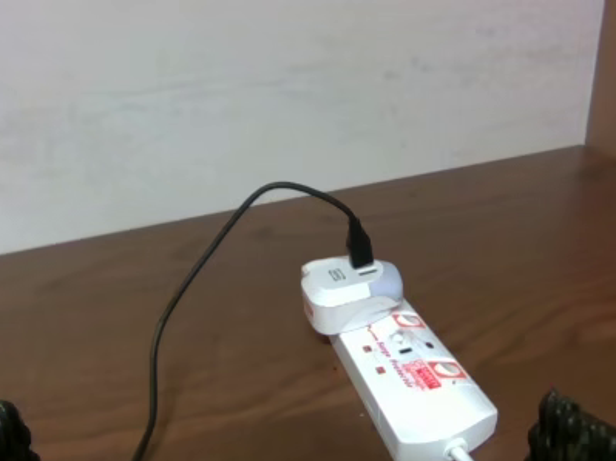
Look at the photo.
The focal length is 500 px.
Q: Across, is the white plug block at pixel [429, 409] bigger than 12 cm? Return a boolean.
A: false
